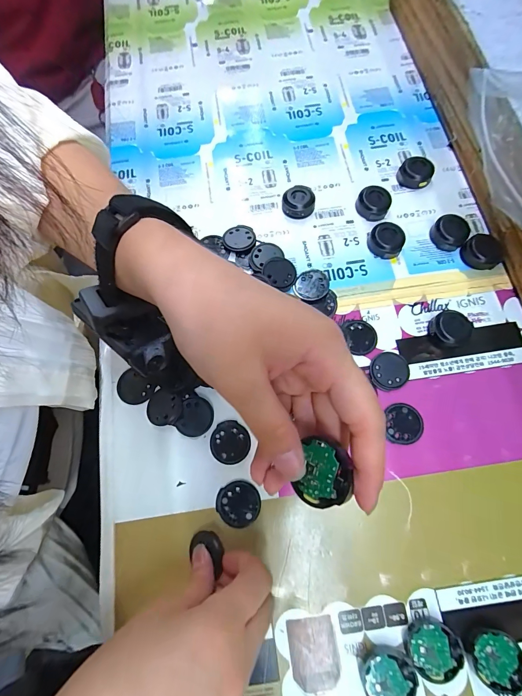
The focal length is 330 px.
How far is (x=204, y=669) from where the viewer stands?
142 mm

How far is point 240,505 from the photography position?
233mm

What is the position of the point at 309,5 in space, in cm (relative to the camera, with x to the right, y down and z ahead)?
(5.9, -42.2, 41.3)

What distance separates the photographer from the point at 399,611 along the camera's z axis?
213 mm

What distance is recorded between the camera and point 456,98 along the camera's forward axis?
31.3 cm

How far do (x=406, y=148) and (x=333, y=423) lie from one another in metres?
0.31

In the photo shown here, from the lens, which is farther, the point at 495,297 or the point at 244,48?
the point at 244,48

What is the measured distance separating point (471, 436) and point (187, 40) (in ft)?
1.69

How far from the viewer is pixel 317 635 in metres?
0.21

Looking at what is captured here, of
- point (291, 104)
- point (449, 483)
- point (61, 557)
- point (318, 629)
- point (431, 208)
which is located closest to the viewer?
point (318, 629)

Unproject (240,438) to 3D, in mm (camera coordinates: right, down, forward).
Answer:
(-15, 67, 248)

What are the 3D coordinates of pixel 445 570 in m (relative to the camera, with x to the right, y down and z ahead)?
(0.121, 0.146, 0.219)

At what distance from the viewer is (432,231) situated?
0.980ft

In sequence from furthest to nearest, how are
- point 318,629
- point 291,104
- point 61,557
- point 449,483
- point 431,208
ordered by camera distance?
point 291,104
point 431,208
point 61,557
point 449,483
point 318,629

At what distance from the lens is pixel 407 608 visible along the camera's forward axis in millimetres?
213

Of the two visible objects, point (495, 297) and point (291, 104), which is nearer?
point (495, 297)

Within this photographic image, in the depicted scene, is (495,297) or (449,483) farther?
(495,297)

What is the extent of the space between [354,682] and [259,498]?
11.8 centimetres

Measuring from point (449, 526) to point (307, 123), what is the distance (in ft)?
1.26

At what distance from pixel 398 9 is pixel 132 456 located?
21.64 inches

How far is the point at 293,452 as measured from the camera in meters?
0.14

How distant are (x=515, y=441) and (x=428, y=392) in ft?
0.22

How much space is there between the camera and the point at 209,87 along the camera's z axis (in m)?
0.37
